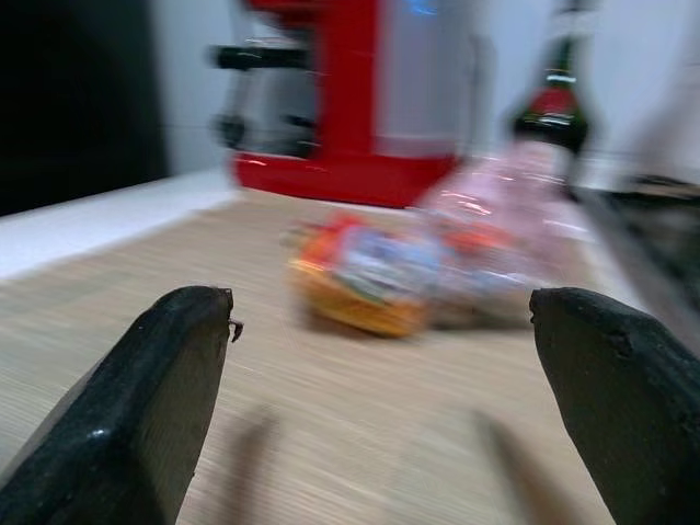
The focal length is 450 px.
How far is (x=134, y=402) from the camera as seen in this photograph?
0.191 feet

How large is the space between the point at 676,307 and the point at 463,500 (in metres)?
0.166

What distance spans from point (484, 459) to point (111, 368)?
0.096 meters

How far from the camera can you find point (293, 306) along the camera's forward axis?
7.68 inches

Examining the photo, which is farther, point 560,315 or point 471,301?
point 471,301

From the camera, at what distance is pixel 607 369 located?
7.3 centimetres

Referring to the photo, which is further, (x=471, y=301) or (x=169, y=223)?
(x=169, y=223)

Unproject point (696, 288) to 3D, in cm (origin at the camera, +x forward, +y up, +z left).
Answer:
(22.7, -1.3, -17.8)

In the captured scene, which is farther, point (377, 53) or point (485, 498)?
point (377, 53)

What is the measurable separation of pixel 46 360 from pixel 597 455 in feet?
0.549

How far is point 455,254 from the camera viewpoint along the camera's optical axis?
16.6 cm

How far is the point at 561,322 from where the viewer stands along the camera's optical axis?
0.089 meters

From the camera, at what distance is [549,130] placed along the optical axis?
1.462ft

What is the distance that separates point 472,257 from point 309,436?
0.283ft

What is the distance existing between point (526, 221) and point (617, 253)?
0.141 metres

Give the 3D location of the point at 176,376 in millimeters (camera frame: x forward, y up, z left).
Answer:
(68, -17, 27)

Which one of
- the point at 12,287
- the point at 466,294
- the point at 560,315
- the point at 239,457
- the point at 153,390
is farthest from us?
the point at 12,287

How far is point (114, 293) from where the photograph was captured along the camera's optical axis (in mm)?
203

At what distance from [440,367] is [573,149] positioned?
387 millimetres

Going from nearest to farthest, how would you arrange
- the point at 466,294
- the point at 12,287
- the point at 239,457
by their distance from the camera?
the point at 239,457 → the point at 466,294 → the point at 12,287

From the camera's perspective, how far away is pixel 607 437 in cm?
7.3

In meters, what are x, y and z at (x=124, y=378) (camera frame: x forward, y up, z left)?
(0.061, -0.016, 0.031)

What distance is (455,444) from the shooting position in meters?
0.122
